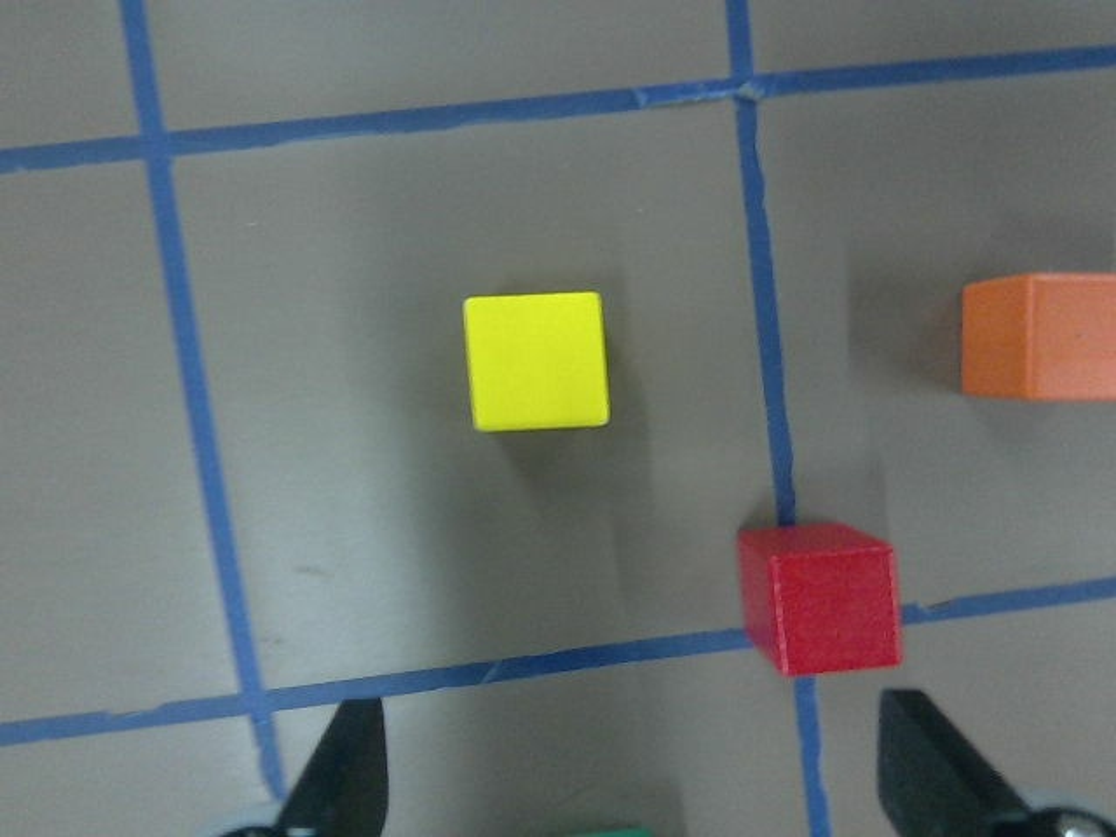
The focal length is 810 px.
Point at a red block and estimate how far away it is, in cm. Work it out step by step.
Position in the image: (820, 585)
Opposite edges: (745, 605), (897, 590)
Size in the image = sqrt((897 - 745)^2 + (605 - 590)^2) = 153 px
Real size: about 6.1 cm
Distance from the camera = focal length * real size / size in the image = 810 * 6.1 / 153 = 32.3 cm
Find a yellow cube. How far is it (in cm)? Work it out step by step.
Position in the image: (532, 344)
Opposite edges: (468, 365), (604, 357)
Size in the image = sqrt((604 - 468)^2 + (365 - 357)^2) = 136 px
Real size: about 5.0 cm
Distance from the camera = focal length * real size / size in the image = 810 * 5.0 / 136 = 29.8 cm
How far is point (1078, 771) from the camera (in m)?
0.37
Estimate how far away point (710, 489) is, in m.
0.35
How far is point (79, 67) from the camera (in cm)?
32.9
